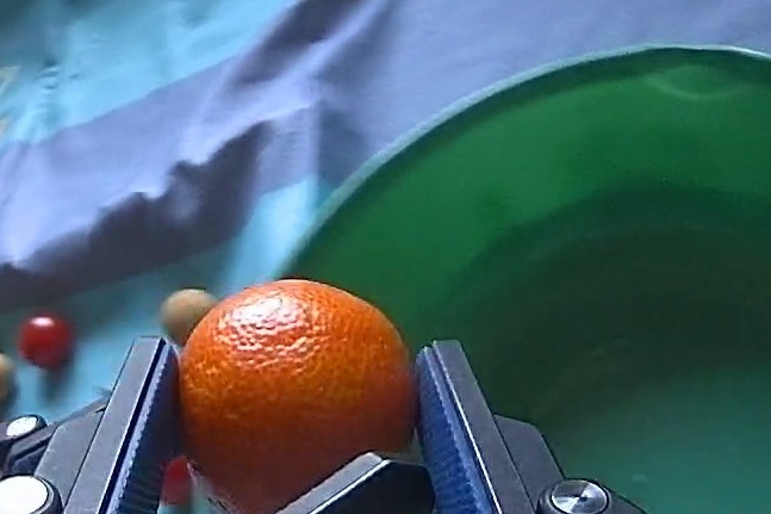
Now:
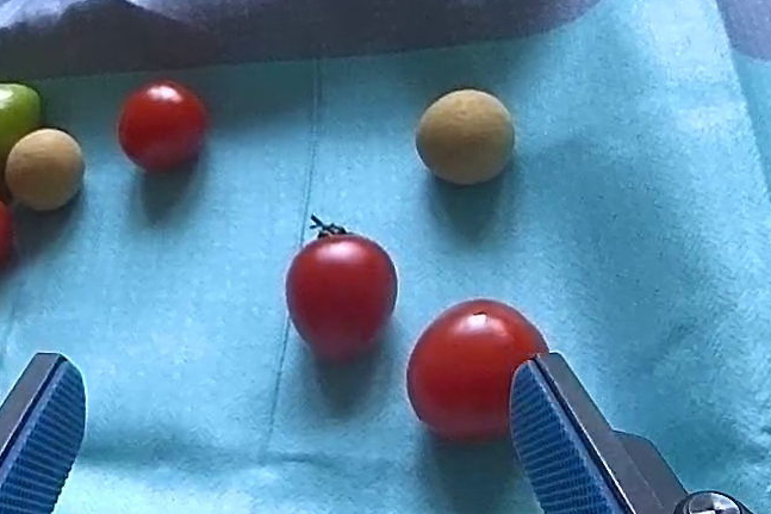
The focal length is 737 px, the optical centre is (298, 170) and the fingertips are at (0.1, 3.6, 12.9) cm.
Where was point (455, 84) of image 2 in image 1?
[184, 285]
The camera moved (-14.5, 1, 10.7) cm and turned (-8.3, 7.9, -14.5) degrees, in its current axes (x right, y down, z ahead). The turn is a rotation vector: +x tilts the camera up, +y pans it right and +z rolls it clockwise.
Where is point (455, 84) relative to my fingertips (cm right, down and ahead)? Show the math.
Same point in image 1: (184, 285)
Lens distortion: small
Corrected for the turn = (184, 285) rotated by (8.3, -7.9, 14.5) degrees = (67, 134)
Disparity in x = 67 - 455 = -388 px
Pixels from centre = 67 - 298 = -231 px
Depth = (focal length · move right - pixels from centre · move ahead) / disparity = (737 · (-14.5) - (-231) · 10.7) / (-388) = (-10686.5 - (-2471.7)) / (-388) = -8214.8 / (-388) = 21.2 cm
Right of the camera = (x - centre x) · depth / focal length = (455 - 298) · 21.2 / 737 = 4.5 cm
Down from the camera = (y - centre y) · depth / focal length = (84 - 170) · 21.2 / 737 = -2.5 cm
Offset = (right, down, depth) - fingertips = (4.5, -2.5, 21.2) - (0.1, 3.6, 12.9) = (4.4, -6.1, 8.3) cm
Is that point where the fingertips would close? no
